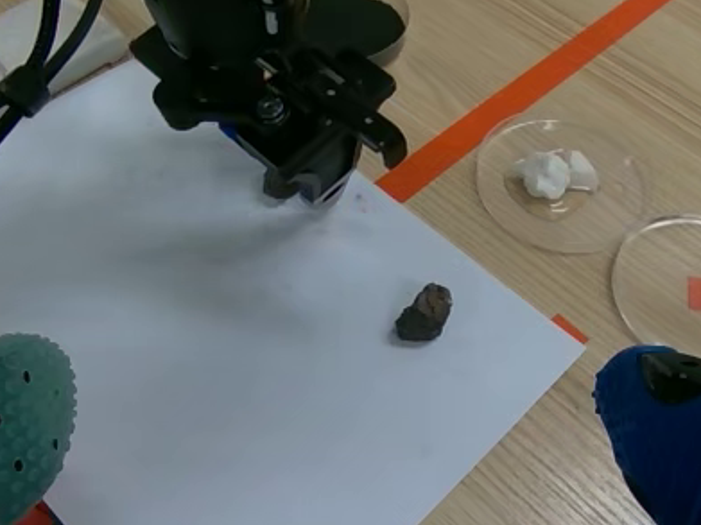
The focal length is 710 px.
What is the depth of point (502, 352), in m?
0.320
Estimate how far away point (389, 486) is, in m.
0.288
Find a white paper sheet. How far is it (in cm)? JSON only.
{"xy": [262, 441], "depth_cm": 29.4}
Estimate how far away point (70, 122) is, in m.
0.371
